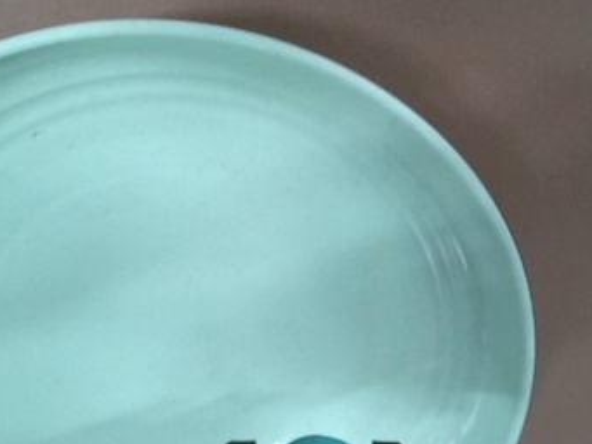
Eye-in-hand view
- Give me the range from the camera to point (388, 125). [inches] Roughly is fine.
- I'd estimate 7 inches.
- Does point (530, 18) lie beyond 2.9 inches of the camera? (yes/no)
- Yes.
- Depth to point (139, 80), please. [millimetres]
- The camera is 170 millimetres from point (139, 80).
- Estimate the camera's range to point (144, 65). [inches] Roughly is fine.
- The depth is 7 inches.
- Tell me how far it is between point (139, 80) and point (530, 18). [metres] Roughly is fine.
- Straight line: 0.10 metres.
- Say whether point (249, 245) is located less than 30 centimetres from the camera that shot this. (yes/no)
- Yes.
